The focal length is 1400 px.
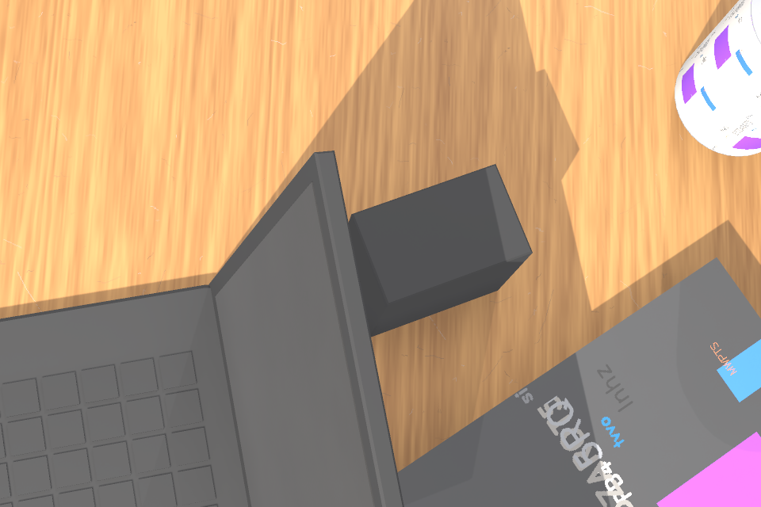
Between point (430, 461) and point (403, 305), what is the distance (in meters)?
0.079

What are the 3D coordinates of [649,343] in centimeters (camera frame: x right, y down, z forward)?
(13.4, 4.5, 69.7)

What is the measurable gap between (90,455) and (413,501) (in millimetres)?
157

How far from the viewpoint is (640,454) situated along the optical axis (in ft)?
2.242

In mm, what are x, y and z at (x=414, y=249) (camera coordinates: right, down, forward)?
(16, -2, 639)

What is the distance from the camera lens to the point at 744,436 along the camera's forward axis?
691 millimetres

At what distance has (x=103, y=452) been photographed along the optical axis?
2.210 ft

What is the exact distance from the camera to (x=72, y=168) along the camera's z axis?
2.356 feet

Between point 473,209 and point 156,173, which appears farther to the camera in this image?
point 156,173

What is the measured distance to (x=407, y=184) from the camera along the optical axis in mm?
736

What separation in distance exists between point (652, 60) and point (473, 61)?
100 millimetres

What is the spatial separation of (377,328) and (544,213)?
11.7 cm

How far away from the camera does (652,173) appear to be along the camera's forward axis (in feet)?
2.471

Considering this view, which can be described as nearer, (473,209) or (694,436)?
(473,209)

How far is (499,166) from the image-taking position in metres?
0.744

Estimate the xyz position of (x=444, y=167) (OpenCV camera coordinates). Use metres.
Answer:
(0.034, -0.046, 0.741)

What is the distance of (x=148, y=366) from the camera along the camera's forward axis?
2.250 feet

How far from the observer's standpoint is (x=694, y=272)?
2.325 ft

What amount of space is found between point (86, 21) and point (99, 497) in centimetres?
25.0

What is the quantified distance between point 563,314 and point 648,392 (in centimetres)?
6.5
